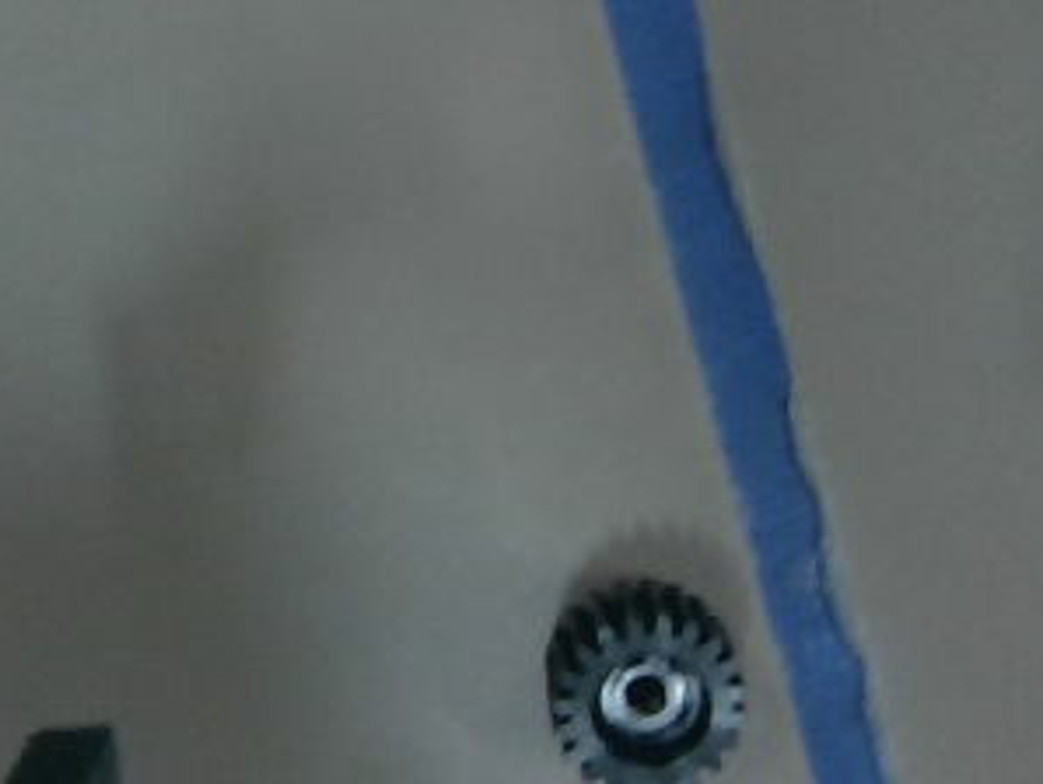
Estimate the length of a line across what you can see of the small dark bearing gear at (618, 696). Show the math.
True size: about 2.2 cm
Edges: (551, 713), (738, 666)
Size in the image = sqrt((738 - 551)^2 + (713 - 666)^2) = 193 px
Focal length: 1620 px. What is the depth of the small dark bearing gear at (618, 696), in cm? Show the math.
Depth = focal length * true size / size in the image = 1620 * 2.2 / 193 = 18.5 cm
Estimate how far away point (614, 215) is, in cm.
18.1
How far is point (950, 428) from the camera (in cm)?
18.7
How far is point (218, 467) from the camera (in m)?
0.18
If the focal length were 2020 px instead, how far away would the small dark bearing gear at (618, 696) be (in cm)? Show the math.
Depth = focal length * true size / size in the image = 2020 * 2.2 / 193 = 23.0 cm
